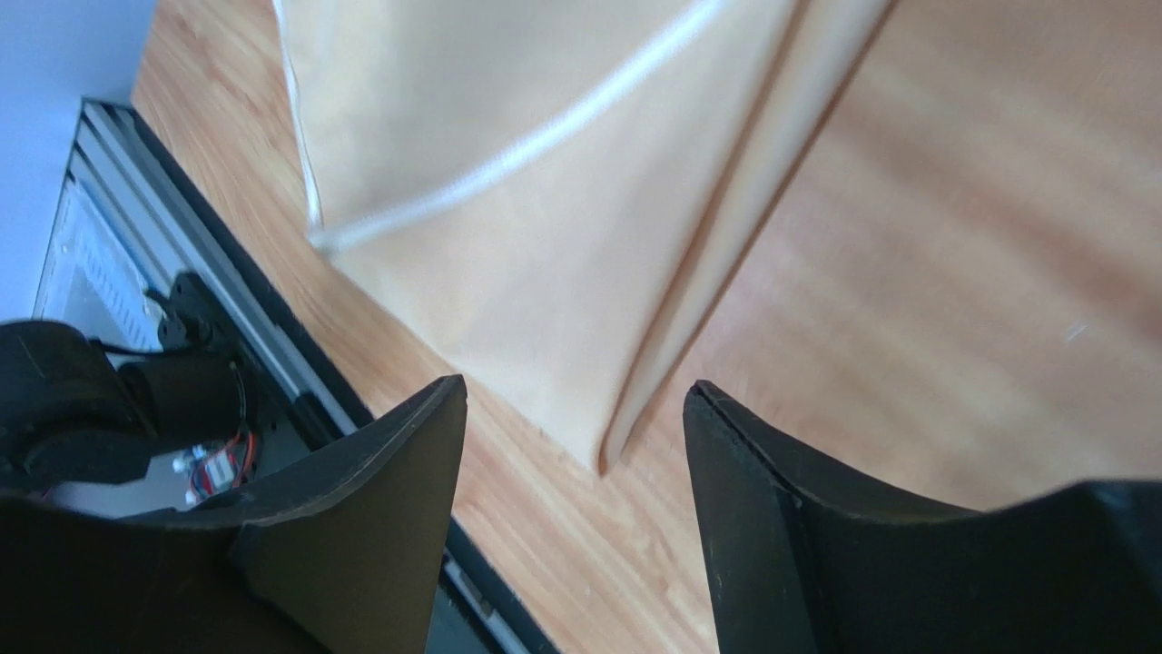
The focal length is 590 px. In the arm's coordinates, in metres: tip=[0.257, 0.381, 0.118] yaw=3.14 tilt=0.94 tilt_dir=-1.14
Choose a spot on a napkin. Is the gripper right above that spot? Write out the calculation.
Napkin: at (517, 245)
Spot straight below the gripper: (701, 354)
Error right in the image ≈ -0.091 m
Error up in the image ≈ 0.048 m
Image right, in the arm's axes = (cos(yaw), sin(yaw)) = (cos(3.14), sin(3.14)) = (-1.000, 0.002)
Image up, in the arm's axes = (-sin(yaw), cos(yaw)) = (-0.002, -1.000)
Move = error right × image right + error up × image up = -0.091 × (-1.000, 0.002) + 0.048 × (-0.002, -1.000) = (0.091, -0.048) m
Target = tip + move = (0.257, 0.381) + (0.091, -0.048) = (0.348, 0.333) m
Length of the move = √(0.091² + (-0.048)²) = 0.103 m
Lined up (within 0.02 m)? 0.103 ≥ 0.02, so no
